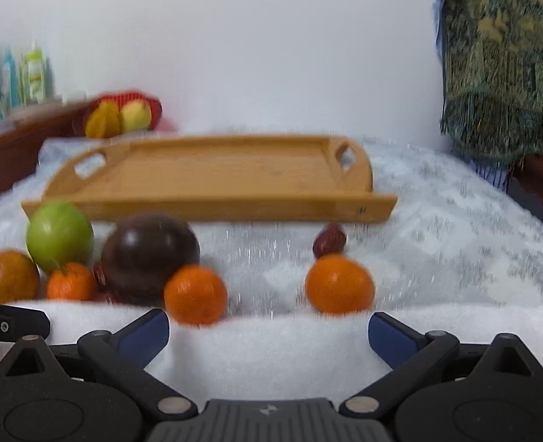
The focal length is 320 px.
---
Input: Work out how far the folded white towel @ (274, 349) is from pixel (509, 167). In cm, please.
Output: About 73.1 cm, straight-line.
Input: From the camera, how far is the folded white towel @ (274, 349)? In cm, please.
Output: Roughly 15.1 cm from the viewpoint.
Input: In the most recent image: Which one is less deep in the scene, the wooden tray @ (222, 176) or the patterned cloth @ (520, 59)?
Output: The nearer one is the wooden tray.
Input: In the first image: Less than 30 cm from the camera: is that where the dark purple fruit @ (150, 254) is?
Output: Yes.
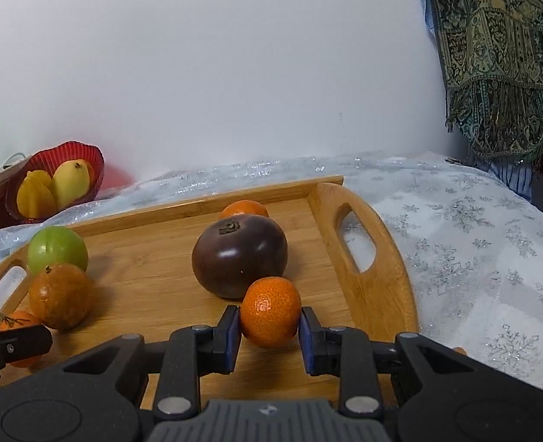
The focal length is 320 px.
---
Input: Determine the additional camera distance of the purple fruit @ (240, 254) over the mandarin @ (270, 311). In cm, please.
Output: Just about 6.6 cm.
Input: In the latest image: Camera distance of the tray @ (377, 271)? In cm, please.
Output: Its depth is about 18.6 cm.
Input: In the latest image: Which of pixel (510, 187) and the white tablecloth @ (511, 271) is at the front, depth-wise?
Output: The white tablecloth @ (511, 271) is the nearer one.
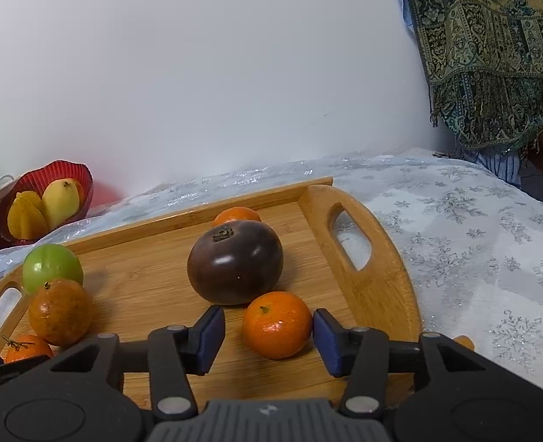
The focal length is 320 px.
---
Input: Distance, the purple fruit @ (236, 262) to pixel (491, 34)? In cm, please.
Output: About 63.5 cm.
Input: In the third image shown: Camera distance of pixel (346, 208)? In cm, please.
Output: 25.0 cm.
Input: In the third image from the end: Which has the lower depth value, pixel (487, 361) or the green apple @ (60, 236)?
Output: It's pixel (487, 361).
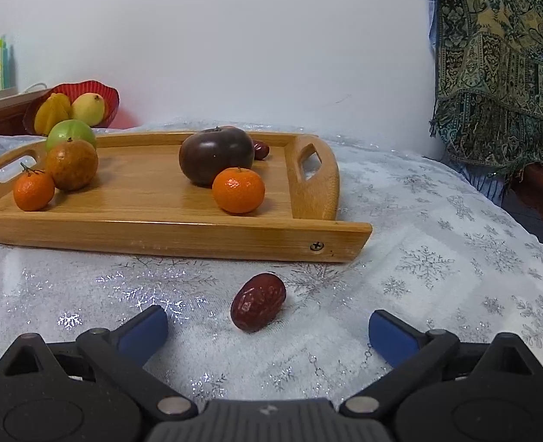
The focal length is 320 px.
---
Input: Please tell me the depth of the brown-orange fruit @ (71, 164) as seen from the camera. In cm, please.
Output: 24.4 cm, roughly.
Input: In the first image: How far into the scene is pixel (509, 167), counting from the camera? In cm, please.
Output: The camera is 59.2 cm from pixel (509, 167).
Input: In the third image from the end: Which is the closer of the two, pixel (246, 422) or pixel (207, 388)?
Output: It looks like pixel (246, 422) is nearer.
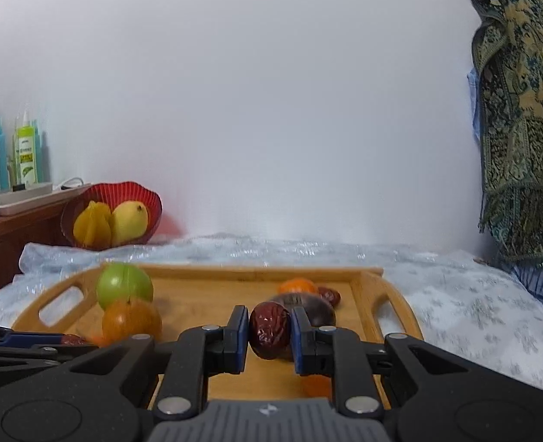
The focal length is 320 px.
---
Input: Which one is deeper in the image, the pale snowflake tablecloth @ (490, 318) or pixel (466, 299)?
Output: Farther: pixel (466, 299)
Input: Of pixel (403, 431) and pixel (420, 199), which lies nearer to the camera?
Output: Pixel (403, 431).
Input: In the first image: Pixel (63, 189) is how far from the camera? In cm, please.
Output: Maybe 32.0 cm.
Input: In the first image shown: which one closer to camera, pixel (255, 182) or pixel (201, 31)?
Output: It looks like pixel (255, 182) is nearer.
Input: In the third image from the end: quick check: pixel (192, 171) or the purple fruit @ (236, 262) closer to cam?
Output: The purple fruit @ (236, 262) is closer to the camera.
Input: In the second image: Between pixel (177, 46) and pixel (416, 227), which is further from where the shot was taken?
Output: Pixel (177, 46) sits farther back.
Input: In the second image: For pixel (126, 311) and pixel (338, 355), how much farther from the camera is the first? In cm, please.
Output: Close to 12.6 cm.
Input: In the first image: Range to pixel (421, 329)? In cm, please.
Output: 14.3 cm.
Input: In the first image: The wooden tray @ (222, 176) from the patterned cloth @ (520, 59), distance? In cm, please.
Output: About 77.8 cm.
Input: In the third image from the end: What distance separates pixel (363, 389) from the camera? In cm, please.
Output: It's roughly 6.2 cm from the lens.
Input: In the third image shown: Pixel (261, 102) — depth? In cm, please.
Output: 61.0 cm or so.
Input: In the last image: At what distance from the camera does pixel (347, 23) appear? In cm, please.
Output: It's about 59.4 cm away.
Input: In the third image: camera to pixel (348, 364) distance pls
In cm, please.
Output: Pixel (348, 364) sits about 9.4 cm away.
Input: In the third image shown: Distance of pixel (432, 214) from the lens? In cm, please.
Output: Depth: 29.2 cm.
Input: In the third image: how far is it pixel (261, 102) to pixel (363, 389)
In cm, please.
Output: It's about 61.3 cm.
